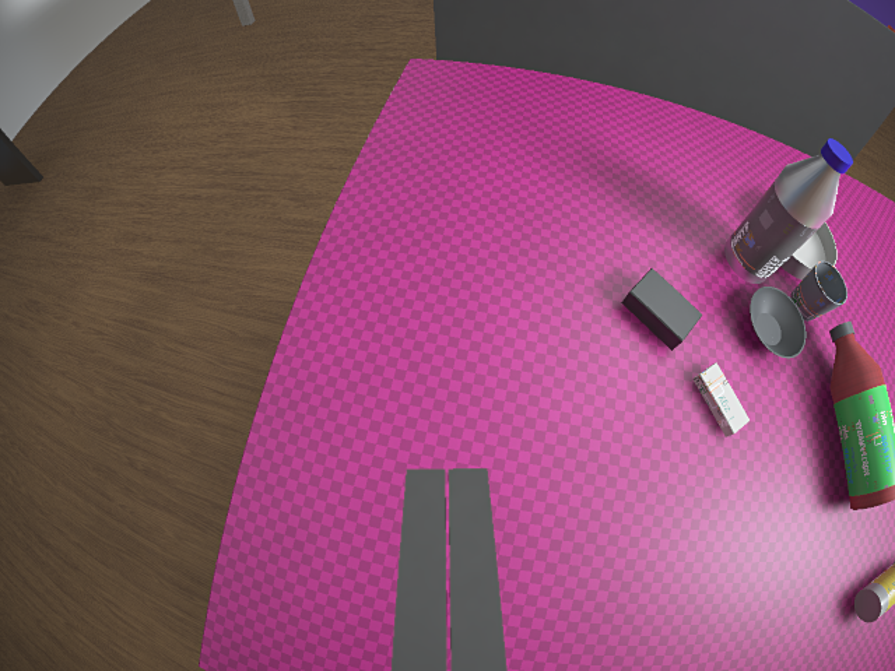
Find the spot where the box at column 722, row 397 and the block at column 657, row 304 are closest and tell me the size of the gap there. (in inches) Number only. 1.3
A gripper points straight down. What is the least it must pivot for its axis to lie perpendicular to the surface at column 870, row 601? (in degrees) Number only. 90
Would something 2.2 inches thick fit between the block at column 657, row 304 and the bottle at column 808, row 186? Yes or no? yes
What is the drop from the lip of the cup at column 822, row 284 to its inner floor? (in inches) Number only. 2.1
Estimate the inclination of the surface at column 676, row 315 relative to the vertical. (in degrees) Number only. 90
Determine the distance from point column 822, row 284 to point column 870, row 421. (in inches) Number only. 6.6
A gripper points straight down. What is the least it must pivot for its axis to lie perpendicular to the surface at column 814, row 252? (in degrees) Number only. 0
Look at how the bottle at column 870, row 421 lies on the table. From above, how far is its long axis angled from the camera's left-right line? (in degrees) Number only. 87
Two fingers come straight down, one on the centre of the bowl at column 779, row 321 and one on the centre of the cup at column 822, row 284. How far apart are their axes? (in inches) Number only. 3.1
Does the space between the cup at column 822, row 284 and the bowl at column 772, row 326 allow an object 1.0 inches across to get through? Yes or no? no
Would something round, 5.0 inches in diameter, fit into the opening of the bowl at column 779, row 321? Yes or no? no
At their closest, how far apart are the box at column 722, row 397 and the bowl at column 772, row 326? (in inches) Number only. 2.3
